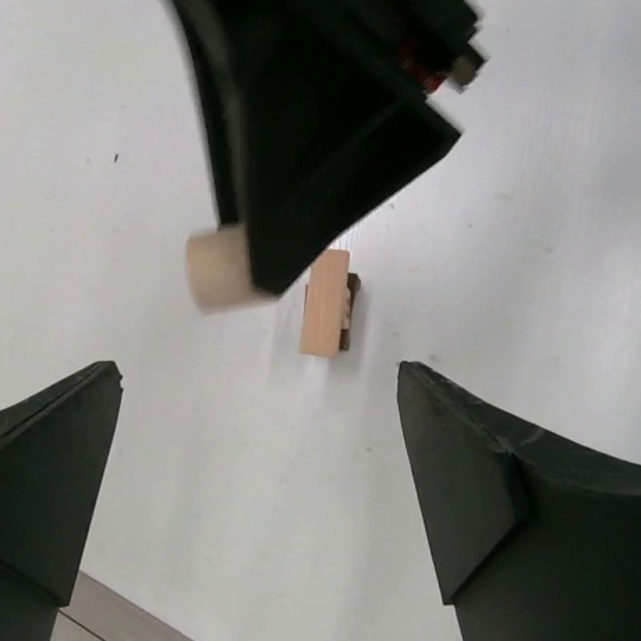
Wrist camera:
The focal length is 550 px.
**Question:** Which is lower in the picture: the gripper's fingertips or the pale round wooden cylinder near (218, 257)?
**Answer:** the gripper's fingertips

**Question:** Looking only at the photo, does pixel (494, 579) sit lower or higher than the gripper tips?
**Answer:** lower

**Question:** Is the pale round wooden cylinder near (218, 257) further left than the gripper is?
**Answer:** yep

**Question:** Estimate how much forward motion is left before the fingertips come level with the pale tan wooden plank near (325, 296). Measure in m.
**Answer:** approximately 0.168 meters

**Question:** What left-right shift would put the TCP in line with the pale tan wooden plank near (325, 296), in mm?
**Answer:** right 41 millimeters

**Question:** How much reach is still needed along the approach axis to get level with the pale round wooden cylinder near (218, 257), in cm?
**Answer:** approximately 5.5 centimeters

